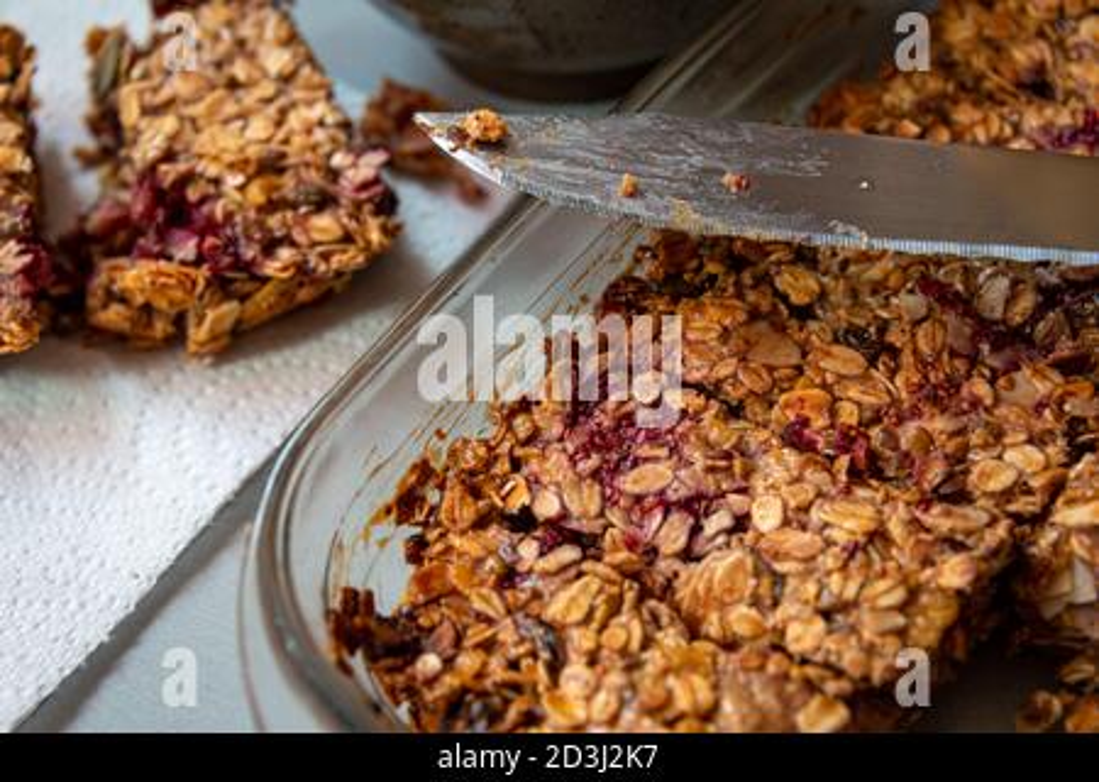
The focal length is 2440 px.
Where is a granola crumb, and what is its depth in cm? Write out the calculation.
Position in the image: (411, 138)
Opposite edges: (374, 96), (472, 201)
Span in pixels = sqrt((472 - 374)^2 + (201 - 96)^2) = 144 px
Real span ≈ 2.5 cm
Distance = focal length * real span / span in pixels = 2440 * 2.5 / 144 = 42.4 cm
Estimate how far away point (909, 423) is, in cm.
33.8
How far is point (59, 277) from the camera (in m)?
0.395
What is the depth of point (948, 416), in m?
0.338
